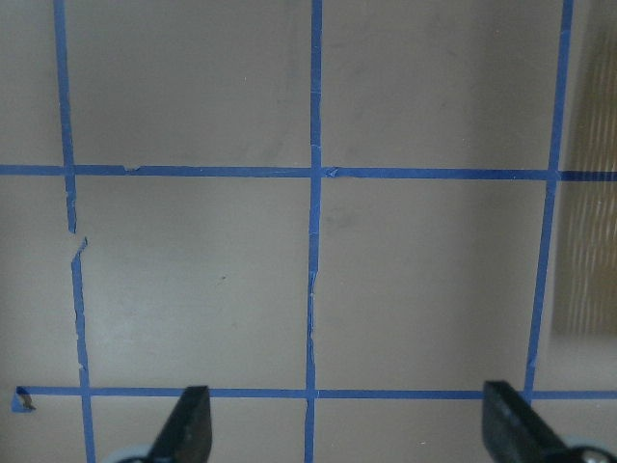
Please report the distance between the lens and the spot at (320, 388). (Unit: mm)
Around 488mm.
Depth reading at the spot at (467, 95) in mm?
Around 434mm.
From this vantage point, how far off is the spot at (39, 300) in mm?
Around 468mm.
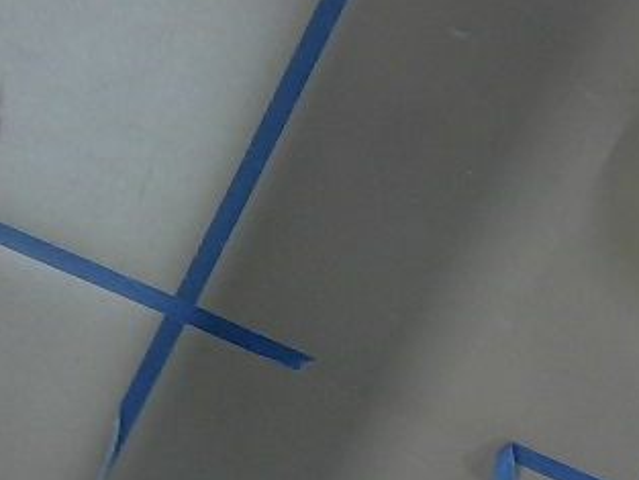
Please report the distance between the lens and the spot at (609, 364). (Unit: mm)
Around 436mm.
Depth reading at the spot at (358, 340) in mm?
Around 435mm.
From this vantage point, how far off is the spot at (148, 309) in mm?
Around 433mm.
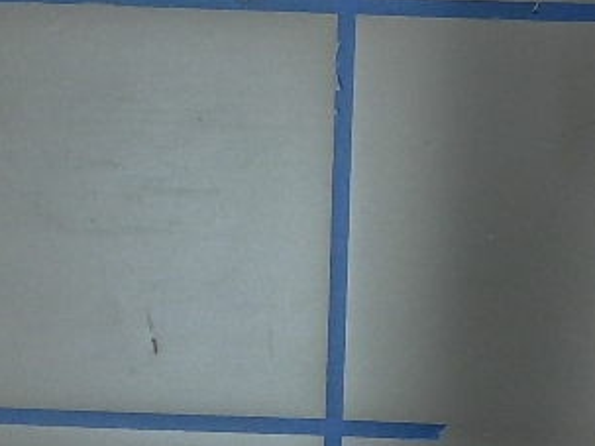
Please report the distance between the lens and the spot at (185, 299). (Unit: mm)
Around 527mm.
Depth reading at the spot at (383, 0) in mm?
Around 481mm.
From this vantage point, how far off is the spot at (22, 289) in mm?
Around 538mm.
